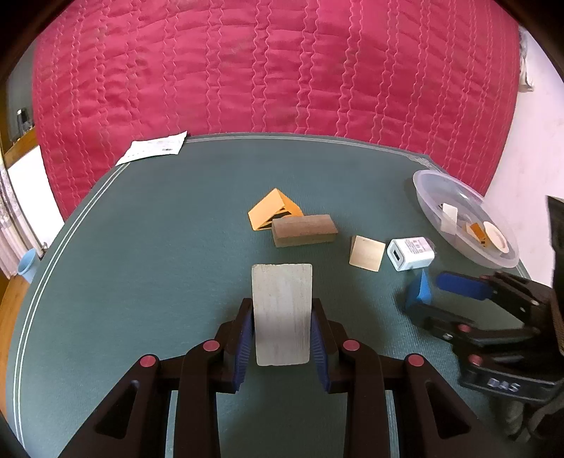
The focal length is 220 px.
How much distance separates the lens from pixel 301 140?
412 millimetres

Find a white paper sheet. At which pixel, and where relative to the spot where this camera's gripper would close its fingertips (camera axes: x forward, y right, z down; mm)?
(155, 149), offset (218, -256, -230)

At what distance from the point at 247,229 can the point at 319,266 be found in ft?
0.264

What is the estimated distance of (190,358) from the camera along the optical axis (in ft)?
0.214

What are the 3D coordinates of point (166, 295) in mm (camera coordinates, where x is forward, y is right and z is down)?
(156, -95, 40)

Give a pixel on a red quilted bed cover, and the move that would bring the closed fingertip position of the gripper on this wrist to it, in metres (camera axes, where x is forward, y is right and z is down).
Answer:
(282, 70), offset (0.218, -0.002, -0.410)

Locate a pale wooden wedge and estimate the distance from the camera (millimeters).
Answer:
(366,252), 187 millimeters

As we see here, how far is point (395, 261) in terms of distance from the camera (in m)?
0.190

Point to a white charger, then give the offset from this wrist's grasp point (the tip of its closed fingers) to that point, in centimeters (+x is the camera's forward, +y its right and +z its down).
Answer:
(410, 253), offset (4.7, 11.9, -2.9)

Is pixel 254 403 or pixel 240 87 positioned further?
pixel 240 87

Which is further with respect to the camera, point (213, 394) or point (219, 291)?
point (219, 291)

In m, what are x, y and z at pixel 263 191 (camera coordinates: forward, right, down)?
(0.265, -0.025, -0.070)

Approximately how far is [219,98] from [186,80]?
0.304 feet

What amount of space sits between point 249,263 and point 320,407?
128 millimetres

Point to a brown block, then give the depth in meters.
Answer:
(303, 229), 0.199 meters

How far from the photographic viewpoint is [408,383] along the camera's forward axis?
5.3 centimetres

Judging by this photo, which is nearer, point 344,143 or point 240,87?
point 240,87

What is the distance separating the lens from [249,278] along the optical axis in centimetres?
17.6

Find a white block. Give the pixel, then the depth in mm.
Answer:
(282, 313), 104 mm

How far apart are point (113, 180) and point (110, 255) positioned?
0.200m

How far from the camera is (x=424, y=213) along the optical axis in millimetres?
252

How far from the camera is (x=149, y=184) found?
271 millimetres

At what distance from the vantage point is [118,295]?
148 mm
